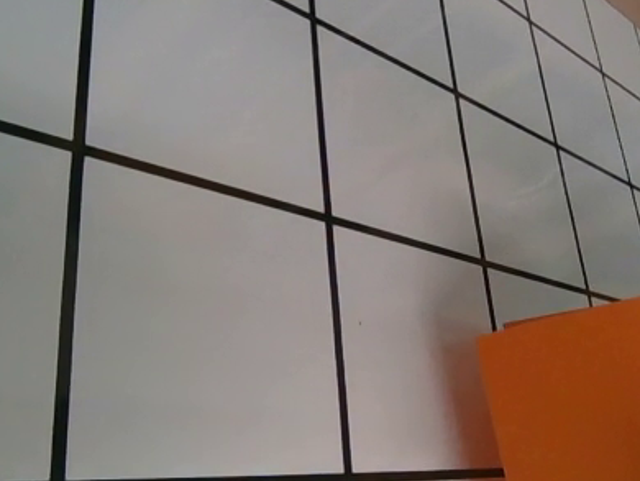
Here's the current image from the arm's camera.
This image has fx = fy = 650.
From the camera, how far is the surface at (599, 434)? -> 22.2 centimeters
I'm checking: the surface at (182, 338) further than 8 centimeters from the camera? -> yes
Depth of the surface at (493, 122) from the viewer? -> 37.4 centimeters
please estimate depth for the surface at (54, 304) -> 18.1 centimeters
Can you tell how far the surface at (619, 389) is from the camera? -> 22.2 centimeters
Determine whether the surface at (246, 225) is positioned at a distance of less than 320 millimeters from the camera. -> yes
